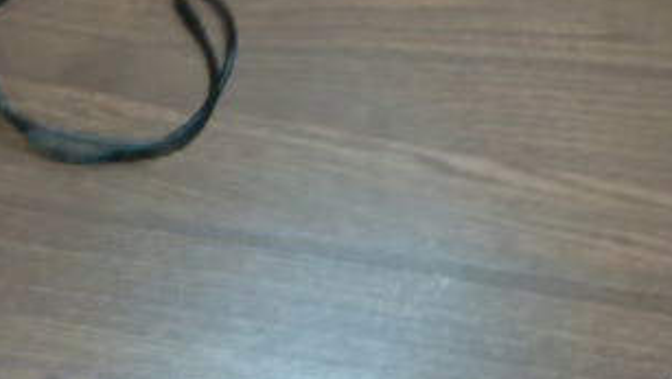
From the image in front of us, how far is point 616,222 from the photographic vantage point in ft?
1.485

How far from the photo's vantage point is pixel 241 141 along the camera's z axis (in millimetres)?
419

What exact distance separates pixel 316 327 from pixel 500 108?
0.192m

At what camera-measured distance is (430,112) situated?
17.93 inches

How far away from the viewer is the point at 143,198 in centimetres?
39.2

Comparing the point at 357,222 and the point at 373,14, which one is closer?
the point at 357,222

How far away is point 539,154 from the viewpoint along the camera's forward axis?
46.0cm

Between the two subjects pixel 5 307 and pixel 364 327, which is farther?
pixel 364 327

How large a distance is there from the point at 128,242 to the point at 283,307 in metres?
0.091

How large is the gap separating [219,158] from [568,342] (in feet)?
0.746

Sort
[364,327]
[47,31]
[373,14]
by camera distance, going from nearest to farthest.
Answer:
1. [364,327]
2. [47,31]
3. [373,14]

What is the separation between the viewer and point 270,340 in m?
0.376

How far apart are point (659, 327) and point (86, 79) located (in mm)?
371

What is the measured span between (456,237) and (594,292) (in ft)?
0.294

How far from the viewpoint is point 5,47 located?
1.349 feet

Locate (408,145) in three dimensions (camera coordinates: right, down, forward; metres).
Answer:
(0.044, -0.027, 0.442)

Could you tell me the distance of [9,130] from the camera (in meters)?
0.391

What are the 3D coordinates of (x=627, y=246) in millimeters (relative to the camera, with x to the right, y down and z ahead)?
(180, 36, 447)

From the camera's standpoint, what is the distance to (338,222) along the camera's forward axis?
1.350ft

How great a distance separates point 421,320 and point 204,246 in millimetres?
127

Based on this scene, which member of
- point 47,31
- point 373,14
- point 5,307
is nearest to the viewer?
point 5,307

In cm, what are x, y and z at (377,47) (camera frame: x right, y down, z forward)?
(2.7, -9.2, 46.8)
